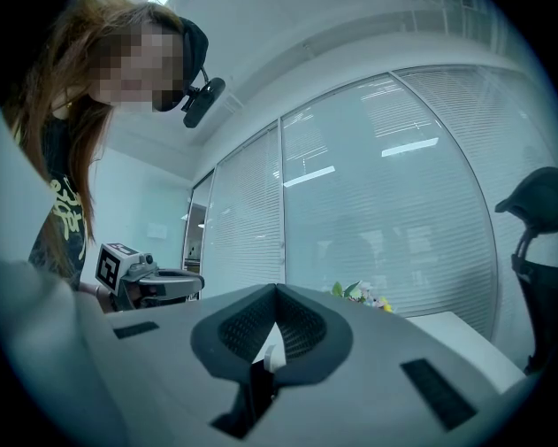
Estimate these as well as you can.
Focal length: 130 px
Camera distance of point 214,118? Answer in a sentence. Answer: The range from the camera to point 214,118 is 198 cm.
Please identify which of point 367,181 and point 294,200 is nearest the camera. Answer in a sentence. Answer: In the comparison between point 367,181 and point 294,200, the closer to the camera is point 367,181.
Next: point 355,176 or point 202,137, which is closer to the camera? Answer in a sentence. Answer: Checking point 355,176 against point 202,137, the one with less depth is point 355,176.
